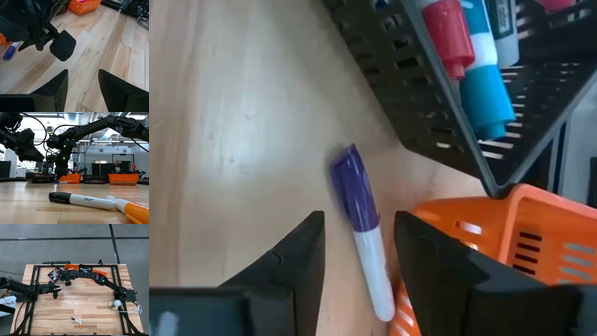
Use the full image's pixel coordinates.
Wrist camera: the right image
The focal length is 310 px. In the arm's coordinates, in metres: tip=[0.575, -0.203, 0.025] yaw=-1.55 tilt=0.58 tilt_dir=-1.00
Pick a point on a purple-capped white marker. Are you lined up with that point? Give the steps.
Purple-capped white marker: at (364, 231)
Spot straight below the gripper: (323, 206)
Error right in the image ~ 0.015 m
Error up in the image ~ -0.010 m
Image right, in the arm's axes = (cos(yaw), sin(yaw)) = (cos(-1.55), sin(-1.55)) = (0.021, -1.000)
Image up, in the arm's axes = (-sin(yaw), cos(yaw)) = (1.000, 0.021)
Move = error right * image right + error up * image up = 0.015 * (0.021, -1.000) + (-0.010) * (1.000, 0.021) = (-0.010, -0.015) m
Target = tip + move = (0.575, -0.203) + (-0.010, -0.015) = (0.565, -0.218) m
Distance to move = sqrt((-0.010)**2 + (-0.015)**2) = 0.018 m
Lined up (within 0.02 m)? 0.018 < 0.02, so yes
